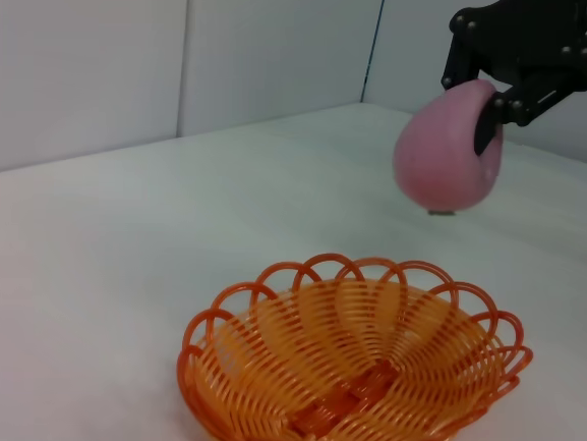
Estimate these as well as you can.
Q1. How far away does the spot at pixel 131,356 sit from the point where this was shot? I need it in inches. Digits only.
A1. 11.4

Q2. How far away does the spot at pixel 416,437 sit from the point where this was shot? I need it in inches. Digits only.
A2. 10.3

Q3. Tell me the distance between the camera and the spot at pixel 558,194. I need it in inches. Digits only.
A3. 24.5

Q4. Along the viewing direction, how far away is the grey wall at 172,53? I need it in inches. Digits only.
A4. 21.7

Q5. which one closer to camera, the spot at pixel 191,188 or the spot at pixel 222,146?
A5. spot at pixel 191,188

